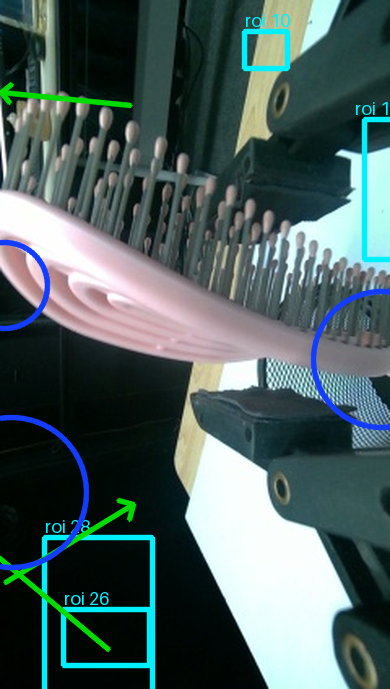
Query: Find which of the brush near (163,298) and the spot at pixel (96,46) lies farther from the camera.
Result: spot at pixel (96,46)
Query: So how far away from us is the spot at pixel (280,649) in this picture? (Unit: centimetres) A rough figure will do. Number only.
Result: 36
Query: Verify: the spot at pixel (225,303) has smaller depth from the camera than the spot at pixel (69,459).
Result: Yes.
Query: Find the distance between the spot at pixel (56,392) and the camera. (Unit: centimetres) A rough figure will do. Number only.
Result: 137
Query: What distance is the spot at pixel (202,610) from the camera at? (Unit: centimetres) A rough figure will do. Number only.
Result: 103
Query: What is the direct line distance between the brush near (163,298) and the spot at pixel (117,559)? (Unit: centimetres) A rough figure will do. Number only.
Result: 127
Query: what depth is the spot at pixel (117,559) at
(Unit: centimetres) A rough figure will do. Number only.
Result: 111
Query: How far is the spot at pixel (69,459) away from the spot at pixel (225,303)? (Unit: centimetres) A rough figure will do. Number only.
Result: 133
